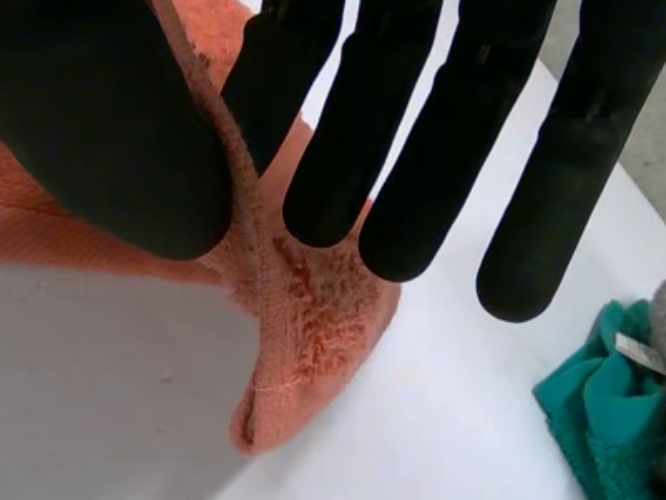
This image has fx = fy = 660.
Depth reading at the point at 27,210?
176 mm
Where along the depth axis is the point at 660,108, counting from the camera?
608 mm
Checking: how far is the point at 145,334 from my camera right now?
183 mm
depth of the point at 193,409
180 mm
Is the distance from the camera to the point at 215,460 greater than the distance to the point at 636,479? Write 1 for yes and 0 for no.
0
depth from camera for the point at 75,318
172 mm
